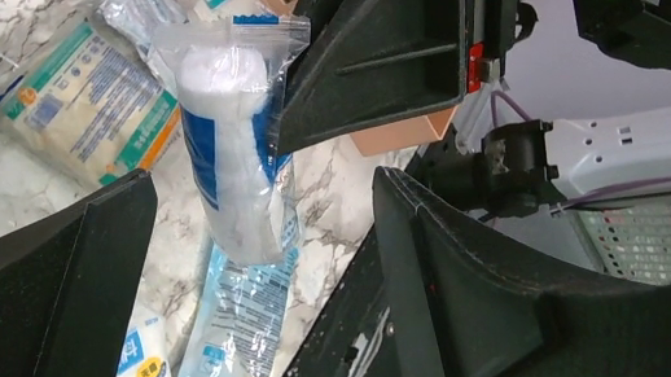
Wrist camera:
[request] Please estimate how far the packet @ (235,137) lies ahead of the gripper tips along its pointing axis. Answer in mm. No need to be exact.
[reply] roughly 15 millimetres
